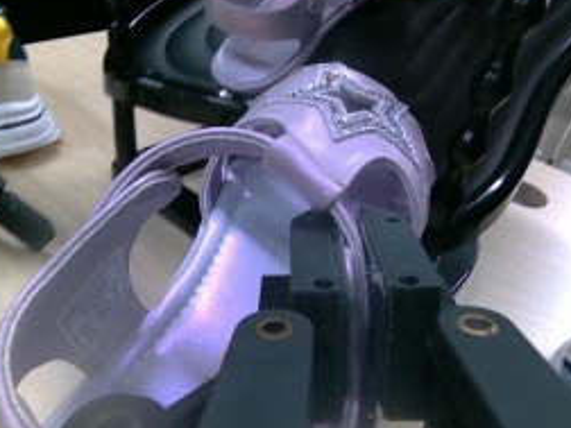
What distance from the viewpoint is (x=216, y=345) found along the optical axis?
0.121m

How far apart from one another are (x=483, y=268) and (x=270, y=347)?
342 millimetres

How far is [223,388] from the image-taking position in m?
0.058

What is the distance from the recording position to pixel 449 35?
305 mm

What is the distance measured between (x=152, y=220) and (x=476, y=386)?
0.330 meters

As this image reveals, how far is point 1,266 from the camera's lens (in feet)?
1.028

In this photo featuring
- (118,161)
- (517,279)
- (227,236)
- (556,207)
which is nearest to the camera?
(227,236)

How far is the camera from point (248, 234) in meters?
0.151

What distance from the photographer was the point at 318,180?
4.02 inches

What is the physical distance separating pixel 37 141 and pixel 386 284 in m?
0.387

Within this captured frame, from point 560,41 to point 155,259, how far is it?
0.286 m

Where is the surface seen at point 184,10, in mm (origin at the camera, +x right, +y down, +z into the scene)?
(-75, -152, 370)

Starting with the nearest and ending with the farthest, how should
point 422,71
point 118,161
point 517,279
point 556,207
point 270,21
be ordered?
point 270,21 → point 422,71 → point 517,279 → point 118,161 → point 556,207

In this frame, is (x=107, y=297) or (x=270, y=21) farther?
(x=270, y=21)

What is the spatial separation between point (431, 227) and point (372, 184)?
9.9 cm

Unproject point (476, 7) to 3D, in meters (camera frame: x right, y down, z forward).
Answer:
(0.124, -0.133, 0.315)

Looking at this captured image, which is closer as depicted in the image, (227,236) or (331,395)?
(331,395)

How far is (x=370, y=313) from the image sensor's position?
3.39 inches

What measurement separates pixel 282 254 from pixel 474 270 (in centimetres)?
26.3

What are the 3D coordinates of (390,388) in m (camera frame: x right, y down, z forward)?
(0.018, 0.029, 0.081)

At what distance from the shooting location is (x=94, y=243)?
0.109 m

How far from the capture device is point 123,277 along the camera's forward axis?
124 millimetres

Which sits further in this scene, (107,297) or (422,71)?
(422,71)
